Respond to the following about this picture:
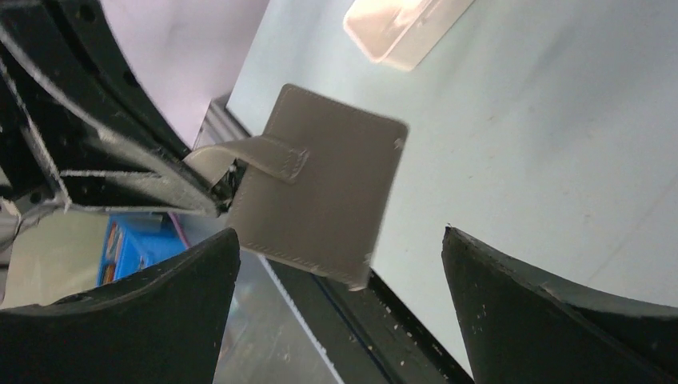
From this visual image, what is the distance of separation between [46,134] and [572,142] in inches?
14.52

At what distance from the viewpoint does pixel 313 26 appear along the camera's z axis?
1.858 feet

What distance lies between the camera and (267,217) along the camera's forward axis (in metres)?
0.18

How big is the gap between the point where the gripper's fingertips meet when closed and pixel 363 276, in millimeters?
44

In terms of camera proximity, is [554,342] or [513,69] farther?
[513,69]

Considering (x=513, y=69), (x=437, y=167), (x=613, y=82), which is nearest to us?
(x=613, y=82)

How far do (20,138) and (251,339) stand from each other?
19.36 inches

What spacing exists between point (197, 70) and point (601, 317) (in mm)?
814

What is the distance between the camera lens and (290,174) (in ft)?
0.61

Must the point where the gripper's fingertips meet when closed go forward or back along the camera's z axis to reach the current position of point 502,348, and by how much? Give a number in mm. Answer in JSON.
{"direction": "back", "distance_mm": 56}

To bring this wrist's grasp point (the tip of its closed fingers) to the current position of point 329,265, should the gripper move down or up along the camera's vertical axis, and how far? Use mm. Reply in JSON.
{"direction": "down", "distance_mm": 20}

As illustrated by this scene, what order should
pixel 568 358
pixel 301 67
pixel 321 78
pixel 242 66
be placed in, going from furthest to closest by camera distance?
pixel 242 66
pixel 301 67
pixel 321 78
pixel 568 358

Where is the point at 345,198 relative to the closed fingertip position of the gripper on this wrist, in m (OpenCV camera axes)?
(0.003, -0.014, 0.041)

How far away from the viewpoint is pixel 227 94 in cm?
80.0

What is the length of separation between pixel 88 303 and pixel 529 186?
0.34 metres

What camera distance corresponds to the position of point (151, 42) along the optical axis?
0.66m

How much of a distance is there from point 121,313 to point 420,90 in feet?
1.30

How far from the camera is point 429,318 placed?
371 mm

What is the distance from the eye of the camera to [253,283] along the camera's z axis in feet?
1.94

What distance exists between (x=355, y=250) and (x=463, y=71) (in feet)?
0.92

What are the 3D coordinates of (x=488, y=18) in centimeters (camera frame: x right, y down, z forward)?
(15.6, -18.5, 36.1)

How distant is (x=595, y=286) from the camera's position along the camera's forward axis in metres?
0.28

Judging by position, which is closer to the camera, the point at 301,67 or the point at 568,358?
the point at 568,358

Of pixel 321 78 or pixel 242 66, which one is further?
pixel 242 66

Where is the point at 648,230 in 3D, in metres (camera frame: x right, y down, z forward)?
(0.233, 0.028, 0.258)

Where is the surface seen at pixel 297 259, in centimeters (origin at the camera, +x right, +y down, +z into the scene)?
(-2.3, 3.4, 17.8)

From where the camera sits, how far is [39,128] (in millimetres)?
159
